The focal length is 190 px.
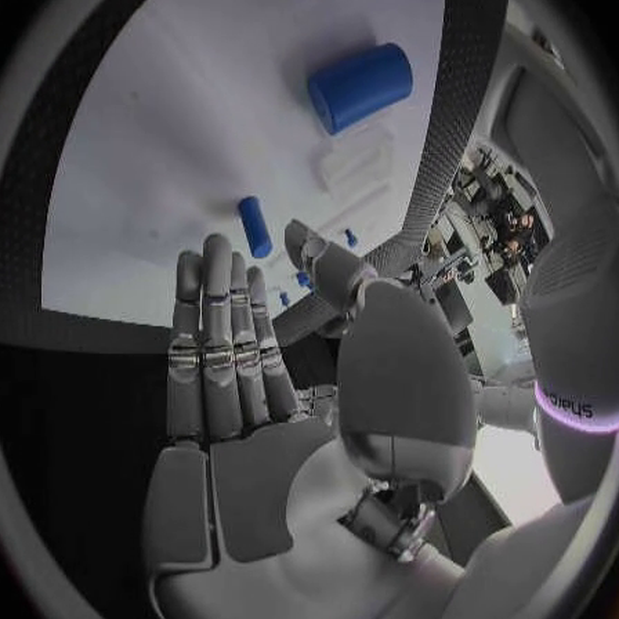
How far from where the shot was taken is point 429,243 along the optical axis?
1245 mm

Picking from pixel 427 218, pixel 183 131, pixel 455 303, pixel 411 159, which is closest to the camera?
pixel 183 131

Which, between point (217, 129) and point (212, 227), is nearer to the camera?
point (217, 129)

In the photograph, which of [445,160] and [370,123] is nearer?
[370,123]

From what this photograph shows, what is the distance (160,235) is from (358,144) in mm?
173

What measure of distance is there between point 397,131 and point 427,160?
0.099 metres

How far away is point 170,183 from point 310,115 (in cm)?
9.8

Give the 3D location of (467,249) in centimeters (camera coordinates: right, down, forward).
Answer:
(109.3, -33.2, 98.5)

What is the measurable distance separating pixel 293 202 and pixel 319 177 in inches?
1.20

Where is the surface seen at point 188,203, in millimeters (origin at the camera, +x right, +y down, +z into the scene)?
(-87, -61, 108)

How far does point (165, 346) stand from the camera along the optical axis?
0.252 metres

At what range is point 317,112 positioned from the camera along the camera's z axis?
3.73 inches

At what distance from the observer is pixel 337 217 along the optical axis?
0.207m

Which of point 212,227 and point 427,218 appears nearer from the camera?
point 212,227

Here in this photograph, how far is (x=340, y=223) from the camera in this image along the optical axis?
0.218 metres

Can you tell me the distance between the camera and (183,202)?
10.5 cm

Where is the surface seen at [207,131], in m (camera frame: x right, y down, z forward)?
(-0.058, -0.082, 0.079)

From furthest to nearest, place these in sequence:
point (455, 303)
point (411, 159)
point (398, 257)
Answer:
1. point (455, 303)
2. point (398, 257)
3. point (411, 159)

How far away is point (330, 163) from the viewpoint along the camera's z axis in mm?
141

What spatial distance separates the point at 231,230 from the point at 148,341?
209 mm

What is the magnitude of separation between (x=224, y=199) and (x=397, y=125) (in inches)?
6.28

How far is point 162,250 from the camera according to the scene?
0.404 feet

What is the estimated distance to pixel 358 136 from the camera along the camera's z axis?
12.5 cm
